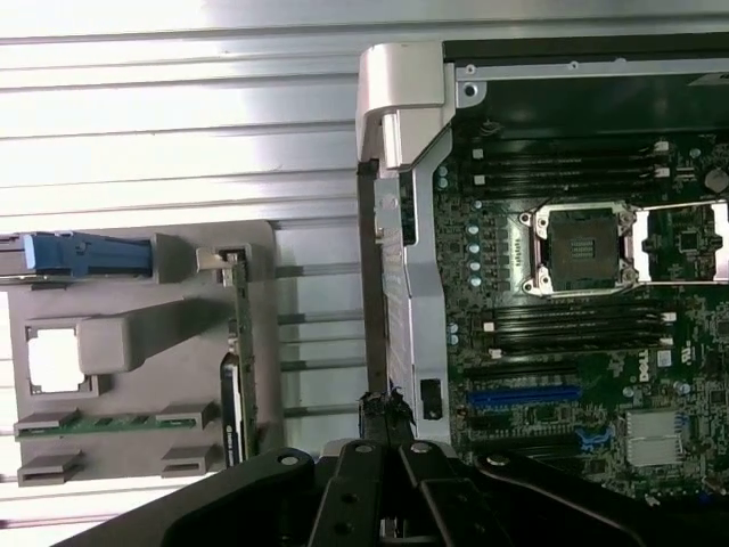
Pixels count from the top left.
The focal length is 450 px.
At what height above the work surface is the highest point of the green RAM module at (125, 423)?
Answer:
0.035 m.
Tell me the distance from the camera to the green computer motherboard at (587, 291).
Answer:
0.365 m.
